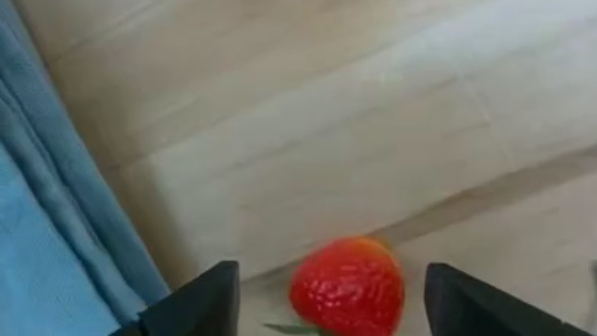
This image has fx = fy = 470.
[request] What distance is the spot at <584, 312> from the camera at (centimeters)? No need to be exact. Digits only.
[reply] 12
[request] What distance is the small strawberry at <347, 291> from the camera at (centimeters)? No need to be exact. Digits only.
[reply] 10
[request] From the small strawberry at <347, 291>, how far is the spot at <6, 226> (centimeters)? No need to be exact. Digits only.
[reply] 7
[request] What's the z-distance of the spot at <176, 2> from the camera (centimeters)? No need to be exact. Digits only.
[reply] 10
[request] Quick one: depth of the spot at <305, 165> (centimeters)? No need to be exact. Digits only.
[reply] 11
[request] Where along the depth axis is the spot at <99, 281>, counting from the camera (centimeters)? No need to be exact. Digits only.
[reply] 10
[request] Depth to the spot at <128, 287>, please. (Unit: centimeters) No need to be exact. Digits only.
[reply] 10
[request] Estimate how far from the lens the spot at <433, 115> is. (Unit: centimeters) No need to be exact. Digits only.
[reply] 10
